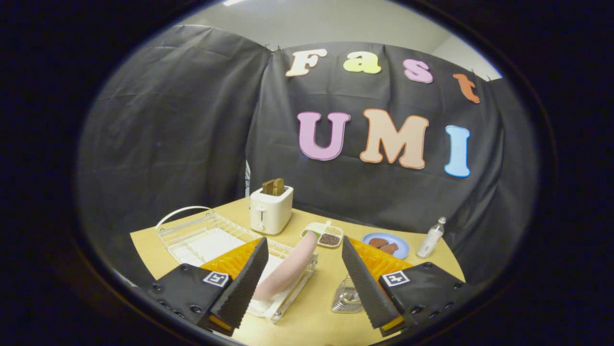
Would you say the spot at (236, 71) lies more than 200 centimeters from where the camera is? no
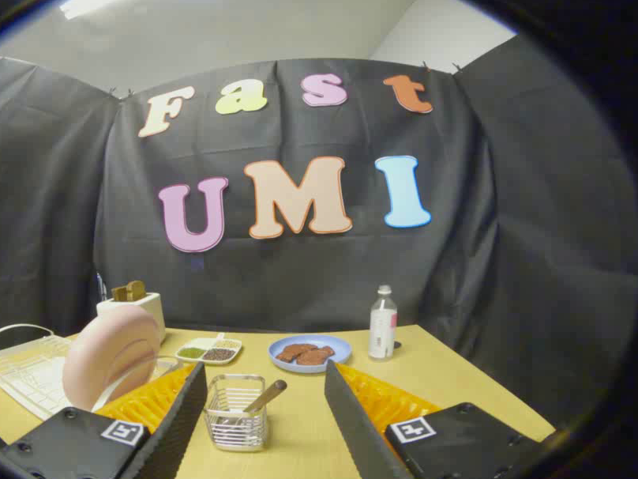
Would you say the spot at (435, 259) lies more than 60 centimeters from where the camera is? yes
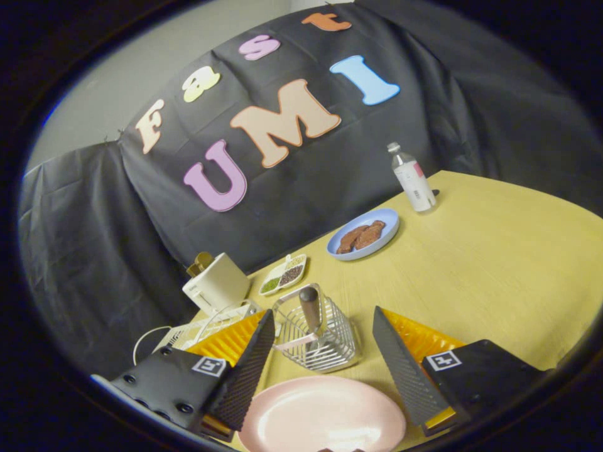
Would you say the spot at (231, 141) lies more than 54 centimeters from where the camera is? yes
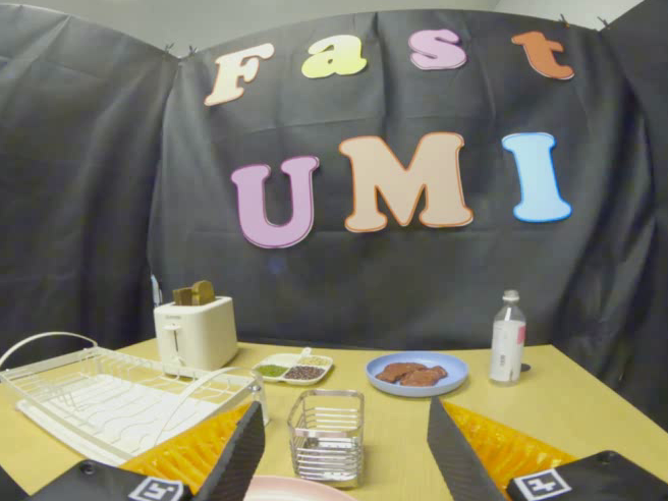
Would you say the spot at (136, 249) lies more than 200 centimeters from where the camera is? no
